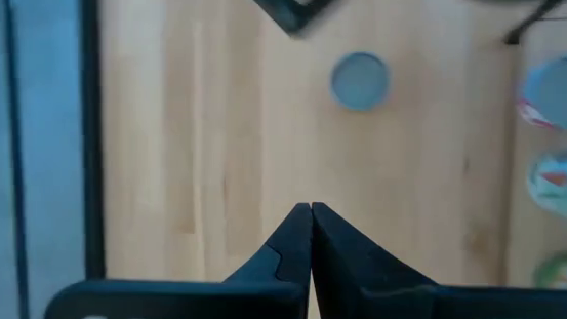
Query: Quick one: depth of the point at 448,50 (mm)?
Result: 369
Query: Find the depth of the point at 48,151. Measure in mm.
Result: 1545
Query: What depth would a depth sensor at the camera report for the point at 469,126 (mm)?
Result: 367
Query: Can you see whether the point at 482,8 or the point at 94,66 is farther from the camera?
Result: point at 94,66
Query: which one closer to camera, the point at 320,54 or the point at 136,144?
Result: point at 320,54
